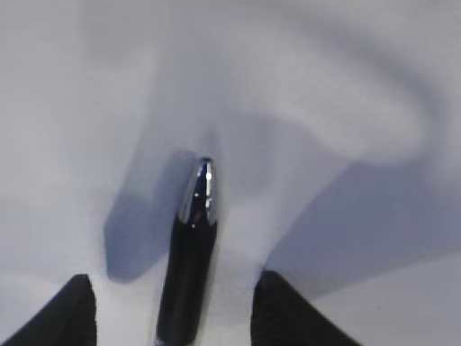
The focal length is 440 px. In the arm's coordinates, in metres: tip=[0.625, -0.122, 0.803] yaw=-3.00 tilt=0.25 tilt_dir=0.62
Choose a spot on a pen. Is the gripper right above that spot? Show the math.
Pen: pixel (194, 232)
Spot straight below the gripper: (170, 285)
Error right in the image ≈ 0.006 m
Error up in the image ≈ 0.019 m
Image right, in the arm's axes = (cos(yaw), sin(yaw)) = (cos(-3.00), sin(-3.00)) = (-0.990, -0.141)
Image up, in the arm's axes = (-sin(yaw), cos(yaw)) = (0.141, -0.990)
Move = error right × image right + error up × image up = 0.006 × (-0.990, -0.141) + 0.019 × (0.141, -0.990) = (-0.003, -0.020) m
New position = tip + move = (0.625, -0.122) + (-0.003, -0.020) = (0.622, -0.142) m
Distance to move = √((-0.003)² + (-0.020)²) = 0.02022 m
Lined up (within 0.02 m)? 0.02022 ≥ 0.02, so no
